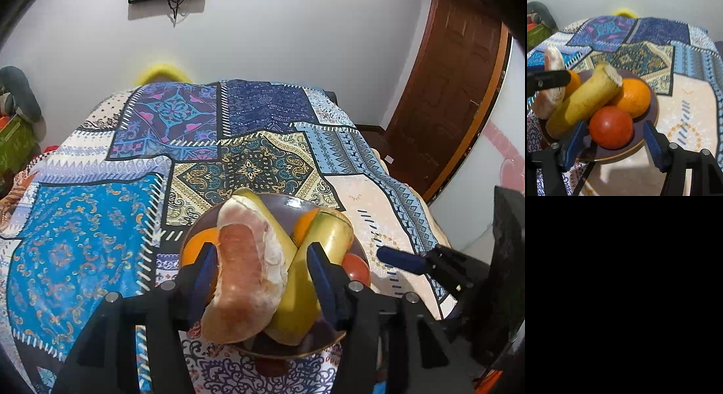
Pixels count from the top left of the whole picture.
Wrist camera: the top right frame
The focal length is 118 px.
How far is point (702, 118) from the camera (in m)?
0.146
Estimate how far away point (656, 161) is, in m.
0.072
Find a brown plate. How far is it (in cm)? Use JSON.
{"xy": [638, 135], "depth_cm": 13.7}
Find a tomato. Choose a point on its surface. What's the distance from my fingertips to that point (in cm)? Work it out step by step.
Where the fingertips would meet: pixel (613, 126), depth ≈ 12.9 cm
Tomato: pixel (611, 127), depth ≈ 11.5 cm
Forward = object depth − fingertip depth = 11.5 − 12.9 = -1.4 cm
Right of the fingertips ≈ -0.3 cm
Down from the fingertips ≈ -0.3 cm
Total distance = √(forward² + right² + down²) = √((-1.4)² + (-0.3)² + (-0.3)²) = 1.5 cm
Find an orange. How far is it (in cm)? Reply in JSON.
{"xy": [632, 97], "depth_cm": 14.2}
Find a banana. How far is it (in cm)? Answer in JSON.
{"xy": [586, 101], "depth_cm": 12.1}
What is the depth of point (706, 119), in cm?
14.3
